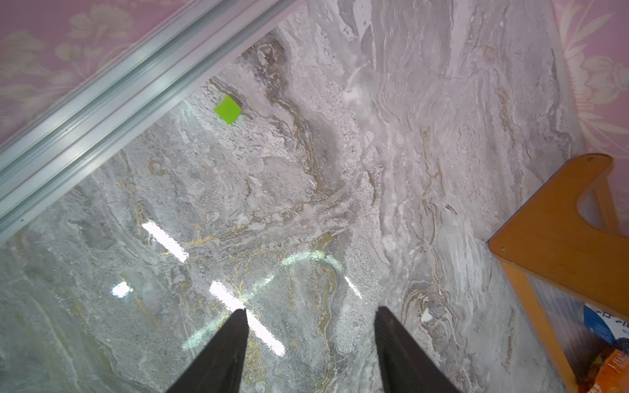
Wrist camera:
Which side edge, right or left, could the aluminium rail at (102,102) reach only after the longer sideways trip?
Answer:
Right
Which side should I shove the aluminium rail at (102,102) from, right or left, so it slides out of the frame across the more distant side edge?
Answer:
Left
